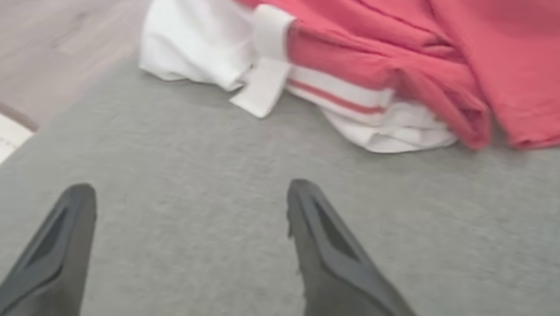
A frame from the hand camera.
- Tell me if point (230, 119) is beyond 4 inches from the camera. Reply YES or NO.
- YES
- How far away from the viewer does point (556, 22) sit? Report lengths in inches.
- About 11.6 inches from the camera.
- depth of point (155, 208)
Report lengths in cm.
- The camera is 21.6 centimetres from point (155, 208).
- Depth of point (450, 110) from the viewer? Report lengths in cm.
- Roughly 24.7 centimetres.
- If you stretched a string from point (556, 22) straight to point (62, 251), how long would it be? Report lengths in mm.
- roughly 301 millimetres
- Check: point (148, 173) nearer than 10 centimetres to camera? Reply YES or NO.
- NO
